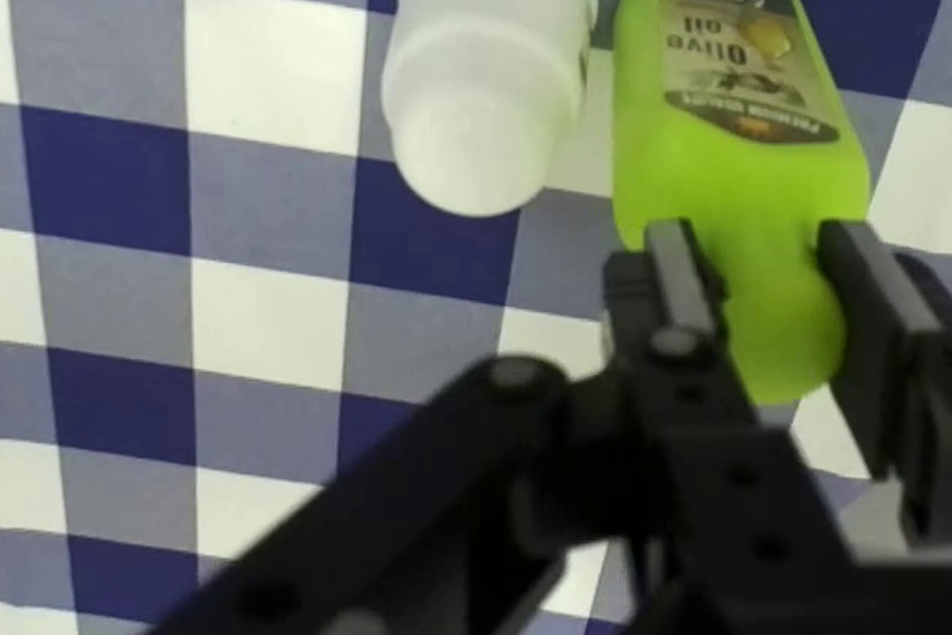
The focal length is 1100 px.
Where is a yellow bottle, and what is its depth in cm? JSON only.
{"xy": [736, 146], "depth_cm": 17.1}
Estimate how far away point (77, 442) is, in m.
0.338
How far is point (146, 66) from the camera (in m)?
0.271
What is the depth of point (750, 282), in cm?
15.5
